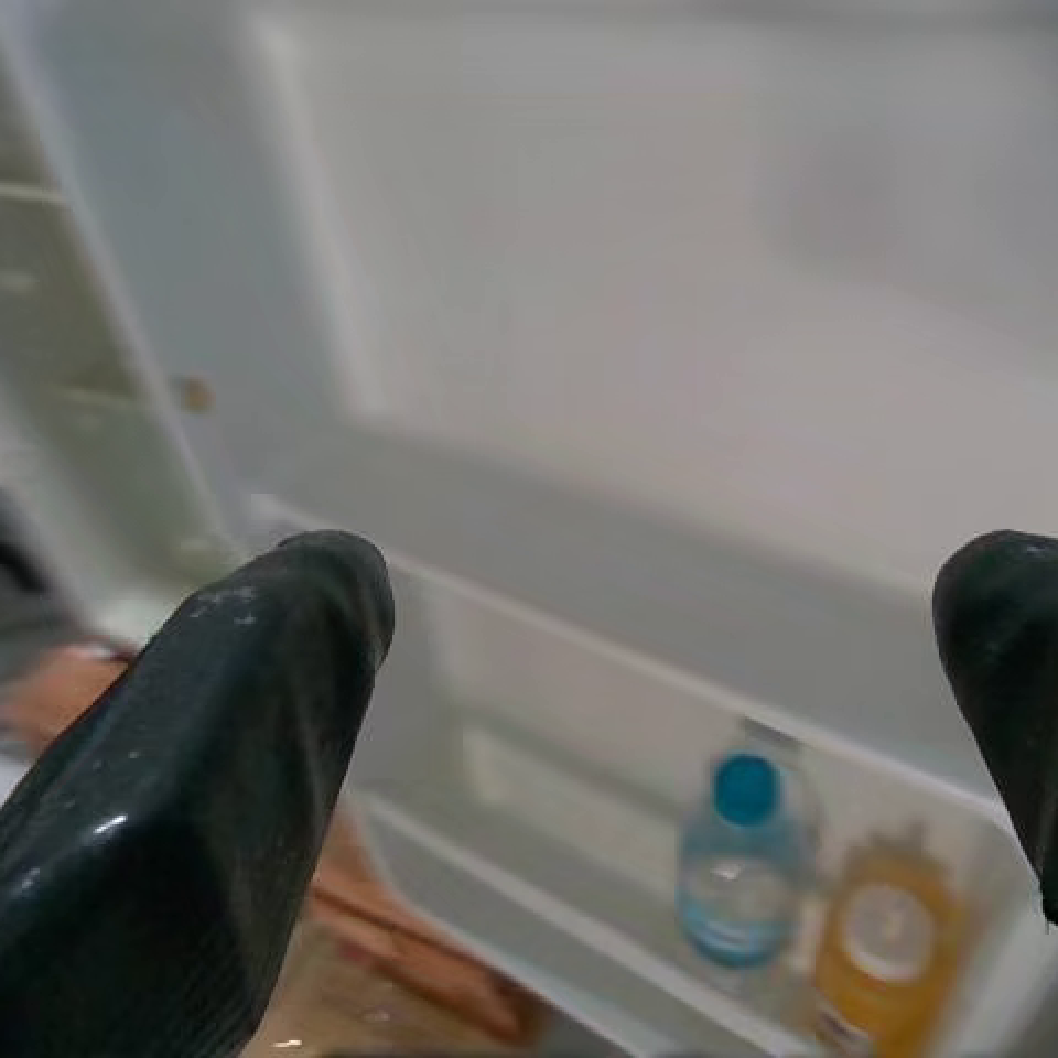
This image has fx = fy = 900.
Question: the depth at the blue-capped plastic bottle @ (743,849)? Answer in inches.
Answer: ~16.5 in.

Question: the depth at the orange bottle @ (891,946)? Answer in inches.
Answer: ~15.2 in.

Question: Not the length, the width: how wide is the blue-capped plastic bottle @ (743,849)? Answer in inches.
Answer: ~2.4 in.

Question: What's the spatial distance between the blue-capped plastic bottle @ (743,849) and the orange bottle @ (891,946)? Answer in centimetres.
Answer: ~7.4 cm.

